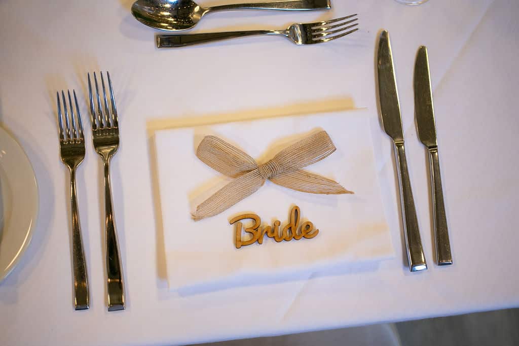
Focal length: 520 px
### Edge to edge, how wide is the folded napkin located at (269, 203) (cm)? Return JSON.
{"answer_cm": 18.5}

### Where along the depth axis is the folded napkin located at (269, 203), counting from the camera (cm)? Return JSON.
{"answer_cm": 44.6}

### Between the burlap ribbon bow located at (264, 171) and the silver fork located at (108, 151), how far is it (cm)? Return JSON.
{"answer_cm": 14.4}

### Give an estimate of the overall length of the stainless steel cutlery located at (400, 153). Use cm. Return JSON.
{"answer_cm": 21.7}

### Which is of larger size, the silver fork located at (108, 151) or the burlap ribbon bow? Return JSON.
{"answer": "silver fork"}

